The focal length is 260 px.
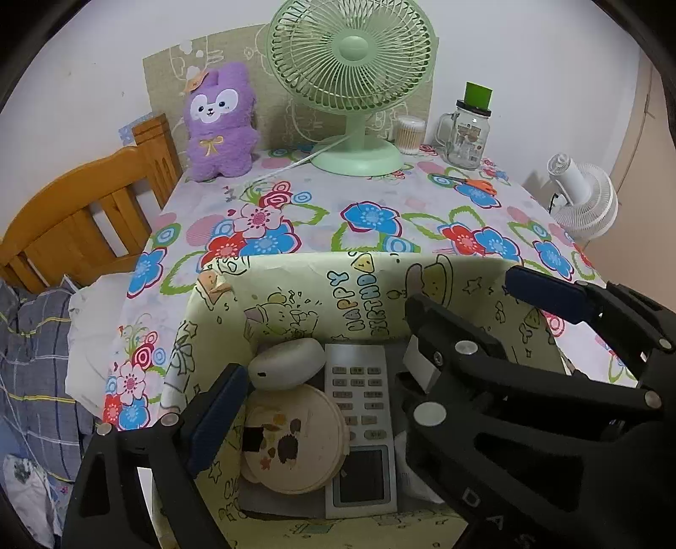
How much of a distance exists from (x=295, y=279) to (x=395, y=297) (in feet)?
0.198

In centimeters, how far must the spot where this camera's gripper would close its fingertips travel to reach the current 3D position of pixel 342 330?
4.7

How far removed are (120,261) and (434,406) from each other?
2.624 feet

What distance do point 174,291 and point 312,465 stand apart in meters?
0.226

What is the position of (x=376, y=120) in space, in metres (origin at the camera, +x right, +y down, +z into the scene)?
(0.078, -0.381, 0.470)

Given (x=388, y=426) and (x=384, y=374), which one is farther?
(x=384, y=374)

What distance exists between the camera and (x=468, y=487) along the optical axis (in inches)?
1.53

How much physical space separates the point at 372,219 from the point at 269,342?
8.09 inches

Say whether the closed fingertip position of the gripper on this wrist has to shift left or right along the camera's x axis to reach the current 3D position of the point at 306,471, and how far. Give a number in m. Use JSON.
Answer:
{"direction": "left", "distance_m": 0.019}

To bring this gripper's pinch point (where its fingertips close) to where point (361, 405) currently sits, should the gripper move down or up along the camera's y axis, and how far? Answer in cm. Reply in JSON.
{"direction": "down", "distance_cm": 3.6}

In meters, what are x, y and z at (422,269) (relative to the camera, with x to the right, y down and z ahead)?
(0.046, -0.015, 0.140)

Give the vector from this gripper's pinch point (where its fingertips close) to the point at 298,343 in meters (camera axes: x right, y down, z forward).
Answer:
(-0.027, -0.004, 0.033)

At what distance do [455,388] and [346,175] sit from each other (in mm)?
394

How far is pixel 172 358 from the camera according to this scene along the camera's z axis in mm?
96

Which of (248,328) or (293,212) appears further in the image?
(293,212)

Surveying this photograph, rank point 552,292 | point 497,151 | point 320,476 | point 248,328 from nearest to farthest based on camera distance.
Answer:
point 552,292 < point 320,476 < point 248,328 < point 497,151

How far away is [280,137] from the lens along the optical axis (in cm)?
45.8

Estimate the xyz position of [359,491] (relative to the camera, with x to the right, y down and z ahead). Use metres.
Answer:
(0.011, 0.116, 0.121)

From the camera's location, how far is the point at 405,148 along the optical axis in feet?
1.509

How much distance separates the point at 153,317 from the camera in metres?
0.221

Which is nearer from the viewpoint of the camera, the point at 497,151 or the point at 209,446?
the point at 209,446

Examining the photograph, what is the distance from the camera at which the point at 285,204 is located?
33.5cm

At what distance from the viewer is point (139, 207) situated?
45.9 cm

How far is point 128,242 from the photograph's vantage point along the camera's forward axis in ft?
1.618

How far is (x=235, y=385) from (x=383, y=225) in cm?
26.3

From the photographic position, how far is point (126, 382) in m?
0.174

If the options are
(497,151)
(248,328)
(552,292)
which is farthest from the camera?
(497,151)
